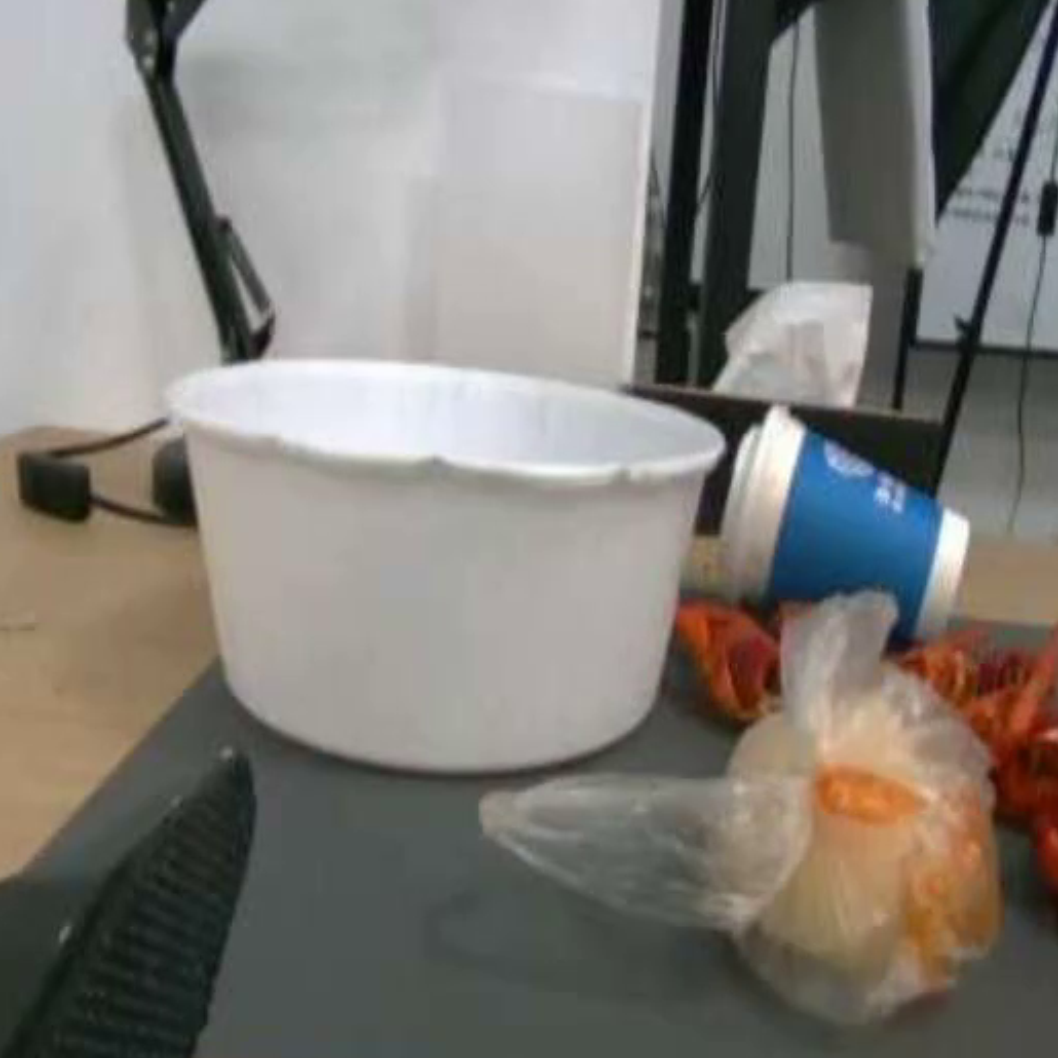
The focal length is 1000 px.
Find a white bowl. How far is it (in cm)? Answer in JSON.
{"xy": [444, 547], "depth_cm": 33.8}
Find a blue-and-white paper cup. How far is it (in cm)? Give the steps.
Position in the image: (820, 526)
Opposite edges: (729, 495), (966, 549)
Size in the image = sqrt((966 - 729)^2 + (549 - 495)^2) = 243 px
True size: about 12.7 cm
Depth = focal length * true size / size in the image = 1000 * 12.7 / 243 = 52.3 cm
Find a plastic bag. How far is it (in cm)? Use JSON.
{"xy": [841, 845], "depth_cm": 26.5}
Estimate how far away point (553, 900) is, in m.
0.313
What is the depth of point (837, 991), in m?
0.270
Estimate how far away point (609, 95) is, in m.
0.765
